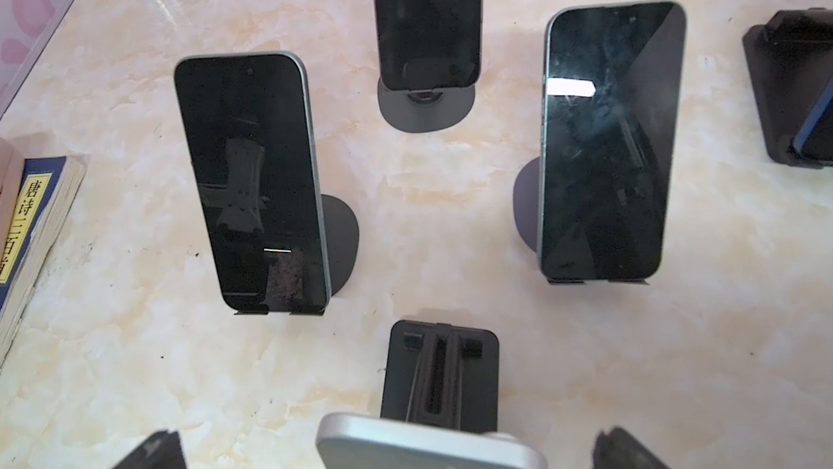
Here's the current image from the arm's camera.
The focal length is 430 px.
Query: Is the phone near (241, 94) narrow enough for a 100 mm grip?
Result: yes
Query: Could you check if the phone is to the left or right of the black stand near (415, 110) in this image?
Result: left
Query: Depth from the camera, the black stand near (415, 110) as reference: is the phone closer or farther?
Result: closer
